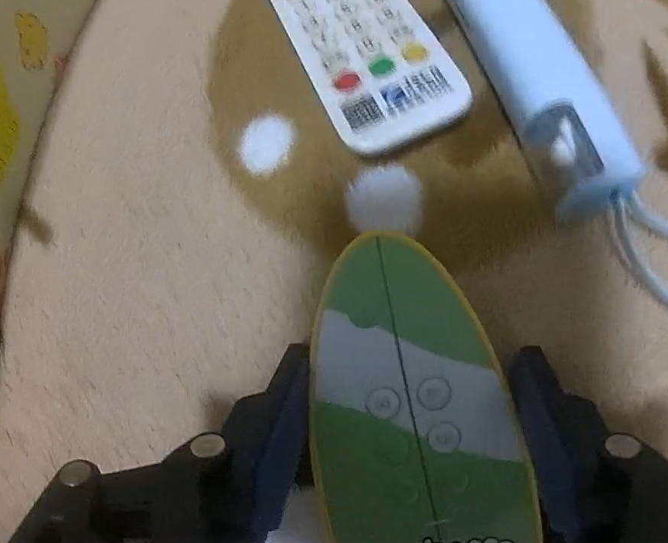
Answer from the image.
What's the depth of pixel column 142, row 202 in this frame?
around 154 millimetres
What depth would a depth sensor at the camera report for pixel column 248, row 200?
around 147 millimetres
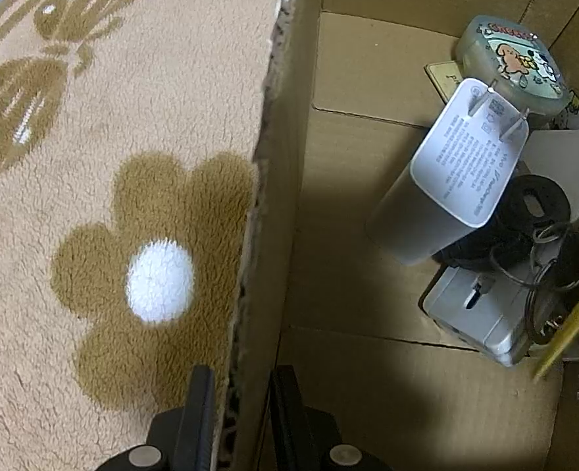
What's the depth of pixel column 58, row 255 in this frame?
around 171 millimetres
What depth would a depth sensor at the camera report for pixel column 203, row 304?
around 162 millimetres
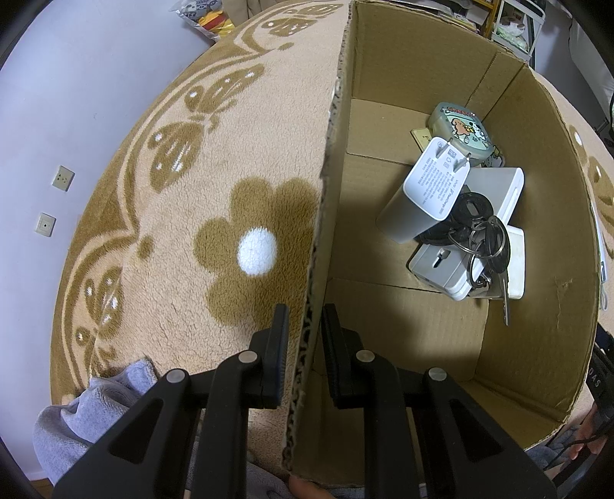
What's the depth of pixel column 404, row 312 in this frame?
around 148 millimetres
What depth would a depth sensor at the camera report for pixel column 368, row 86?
around 165 millimetres
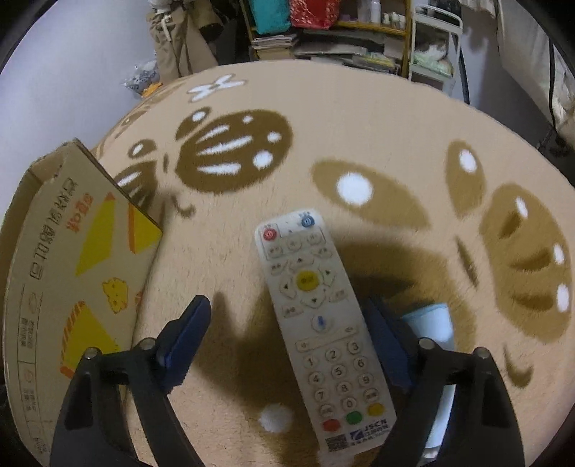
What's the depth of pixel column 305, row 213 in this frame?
around 132 millimetres
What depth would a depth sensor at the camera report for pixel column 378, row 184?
around 149 millimetres
